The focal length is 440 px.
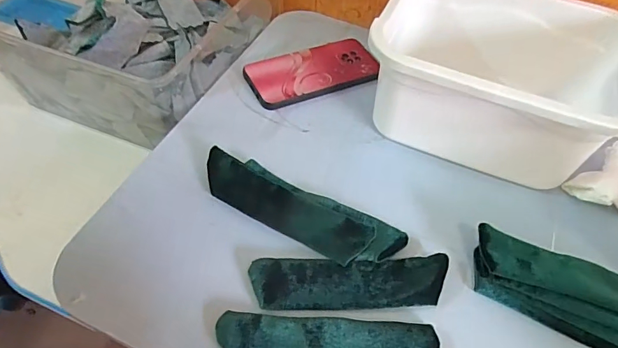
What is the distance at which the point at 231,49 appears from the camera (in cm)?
54.8

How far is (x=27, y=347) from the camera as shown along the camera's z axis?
37.75 inches

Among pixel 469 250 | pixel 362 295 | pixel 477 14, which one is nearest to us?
pixel 362 295

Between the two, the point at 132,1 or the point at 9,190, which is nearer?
the point at 9,190

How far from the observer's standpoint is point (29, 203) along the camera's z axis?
0.504 m

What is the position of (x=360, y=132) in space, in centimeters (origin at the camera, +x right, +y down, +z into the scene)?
(5.7, -4.6, 48.7)

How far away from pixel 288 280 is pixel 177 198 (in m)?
0.134

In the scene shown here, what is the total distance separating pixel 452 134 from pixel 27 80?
50.1 cm

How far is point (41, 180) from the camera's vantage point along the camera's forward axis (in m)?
0.533

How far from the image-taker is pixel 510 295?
0.371m

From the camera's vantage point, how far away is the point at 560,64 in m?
0.488

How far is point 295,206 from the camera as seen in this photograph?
406 mm

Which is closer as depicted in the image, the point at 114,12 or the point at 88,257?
the point at 88,257

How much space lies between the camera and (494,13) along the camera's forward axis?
0.487 metres

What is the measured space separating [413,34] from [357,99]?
0.102m

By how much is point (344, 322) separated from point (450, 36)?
0.356 metres

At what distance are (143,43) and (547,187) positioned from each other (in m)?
0.490

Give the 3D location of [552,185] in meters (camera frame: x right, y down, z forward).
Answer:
(0.250, 0.012, 0.449)

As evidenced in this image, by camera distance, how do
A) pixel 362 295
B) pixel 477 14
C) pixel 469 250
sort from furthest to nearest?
1. pixel 477 14
2. pixel 469 250
3. pixel 362 295

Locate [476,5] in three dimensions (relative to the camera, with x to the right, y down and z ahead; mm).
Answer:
(187, -189, 488)

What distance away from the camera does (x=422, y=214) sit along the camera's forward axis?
431mm

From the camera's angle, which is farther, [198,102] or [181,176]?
[198,102]

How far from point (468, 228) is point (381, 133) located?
5.37 inches
